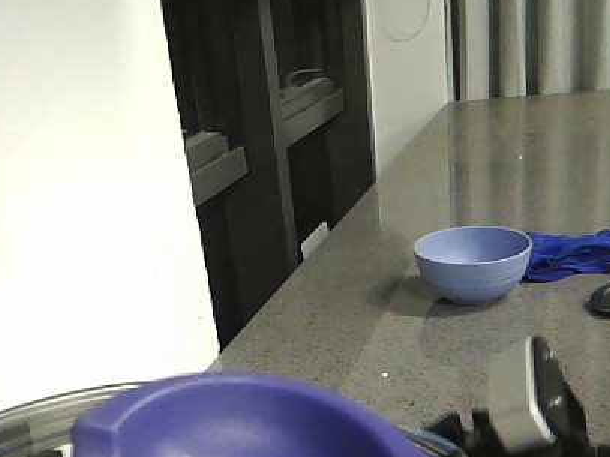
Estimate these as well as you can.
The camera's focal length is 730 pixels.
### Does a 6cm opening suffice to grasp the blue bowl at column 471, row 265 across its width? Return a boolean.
false

